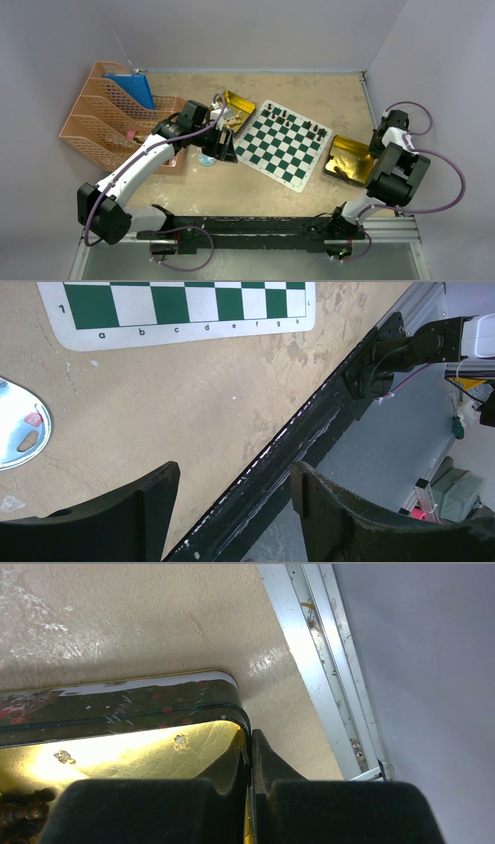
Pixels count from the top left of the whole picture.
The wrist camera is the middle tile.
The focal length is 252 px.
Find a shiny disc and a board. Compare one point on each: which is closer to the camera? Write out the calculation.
Shiny disc: pixel (20, 425), depth ≈ 22.2 cm
Board: pixel (175, 305), depth ≈ 27.3 cm
Comparison: 22.2 < 27.3
Closer to the camera: shiny disc
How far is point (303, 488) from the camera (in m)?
0.12
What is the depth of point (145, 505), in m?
0.10
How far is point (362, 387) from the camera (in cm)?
47.3
